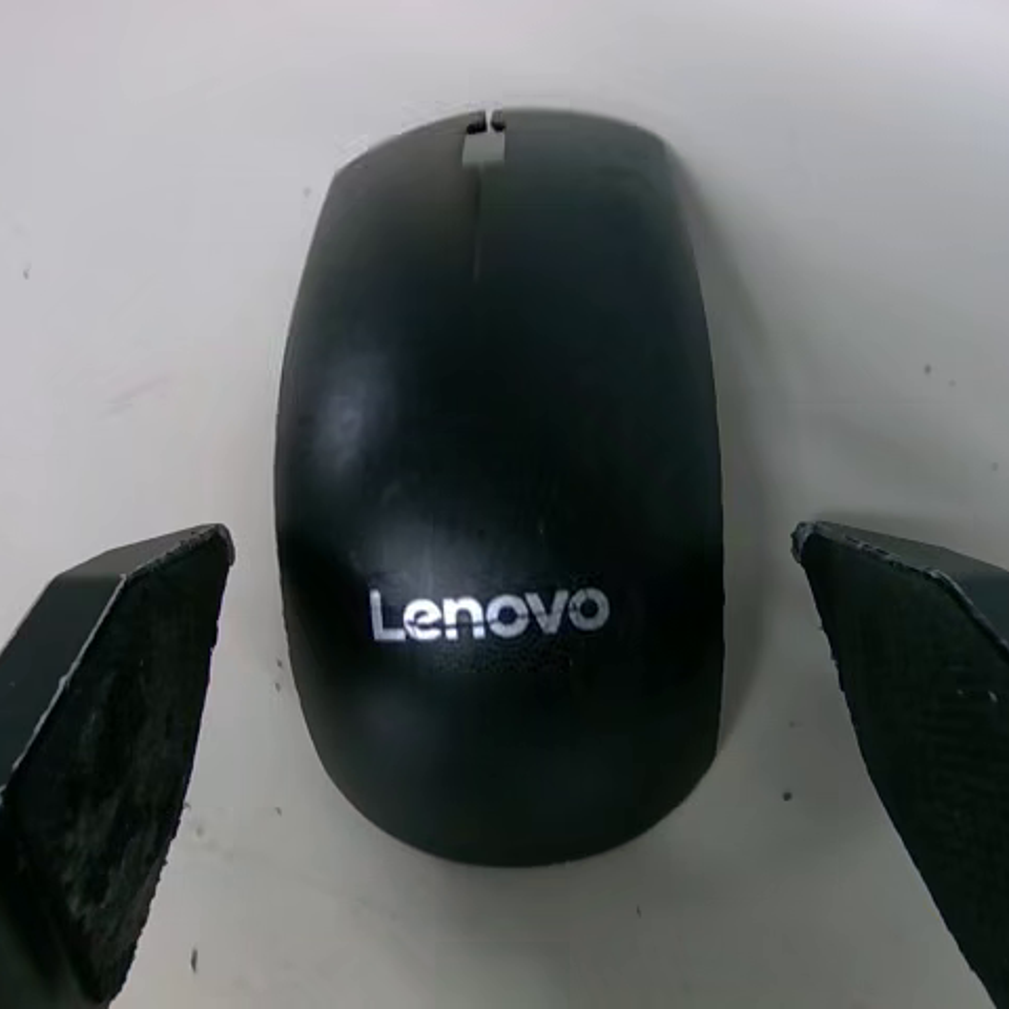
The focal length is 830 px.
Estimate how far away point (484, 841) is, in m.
0.092
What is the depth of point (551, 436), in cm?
9.2
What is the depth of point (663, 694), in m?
0.088
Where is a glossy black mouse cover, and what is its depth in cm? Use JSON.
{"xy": [499, 446], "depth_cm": 9.2}
